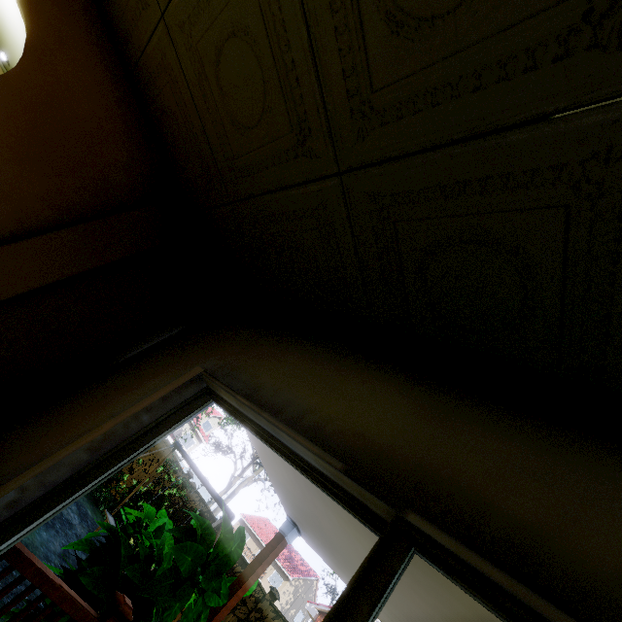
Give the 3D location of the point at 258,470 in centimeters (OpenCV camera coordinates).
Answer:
(-936, 2824, 5494)

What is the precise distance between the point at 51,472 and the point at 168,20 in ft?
7.80

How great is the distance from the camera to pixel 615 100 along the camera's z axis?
0.73 m

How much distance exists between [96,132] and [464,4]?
7.93ft

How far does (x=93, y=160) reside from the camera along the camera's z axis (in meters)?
2.21

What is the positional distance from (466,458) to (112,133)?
2.91m

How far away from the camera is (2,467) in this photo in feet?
5.32

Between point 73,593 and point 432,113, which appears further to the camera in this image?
point 73,593

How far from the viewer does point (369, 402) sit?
1.32m

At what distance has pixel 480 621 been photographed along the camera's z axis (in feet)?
5.34

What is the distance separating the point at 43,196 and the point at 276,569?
54.0 meters

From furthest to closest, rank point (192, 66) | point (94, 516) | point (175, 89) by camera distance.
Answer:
point (94, 516), point (175, 89), point (192, 66)

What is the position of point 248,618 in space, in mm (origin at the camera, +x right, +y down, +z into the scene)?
(-1583, 7770, 7855)

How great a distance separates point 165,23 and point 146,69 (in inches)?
18.1

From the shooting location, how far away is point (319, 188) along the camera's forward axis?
1455 mm

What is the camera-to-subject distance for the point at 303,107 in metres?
1.31

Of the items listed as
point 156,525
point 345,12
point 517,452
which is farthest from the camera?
point 156,525

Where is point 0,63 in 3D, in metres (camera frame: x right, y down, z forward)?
(-5.16, -4.11, 5.17)

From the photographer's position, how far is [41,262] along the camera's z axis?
2.07 meters

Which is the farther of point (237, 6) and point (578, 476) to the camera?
point (237, 6)

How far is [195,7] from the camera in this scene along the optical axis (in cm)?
148

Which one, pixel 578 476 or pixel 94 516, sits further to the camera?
pixel 94 516

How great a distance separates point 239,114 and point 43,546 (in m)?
7.27
